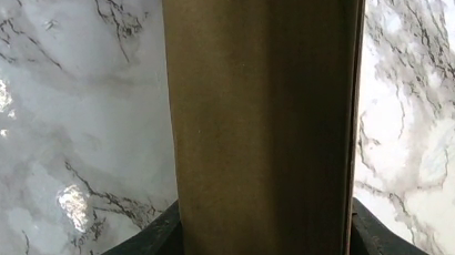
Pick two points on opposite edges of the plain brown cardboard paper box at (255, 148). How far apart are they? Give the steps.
Actual span ~ 4.7 cm
Edge pixels: (175, 148), (353, 148)
Apparent span = 353 - 175 = 178 px
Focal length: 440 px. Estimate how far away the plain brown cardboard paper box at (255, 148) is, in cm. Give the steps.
Distance from the camera = focal length * actual span / apparent span = 440 * 4.7 / 178 = 11.6 cm
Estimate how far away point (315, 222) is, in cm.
11.9
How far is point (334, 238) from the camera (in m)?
0.119
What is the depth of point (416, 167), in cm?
25.2
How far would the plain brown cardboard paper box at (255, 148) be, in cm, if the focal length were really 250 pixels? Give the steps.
Distance from the camera = focal length * actual span / apparent span = 250 * 4.7 / 178 = 6.6 cm
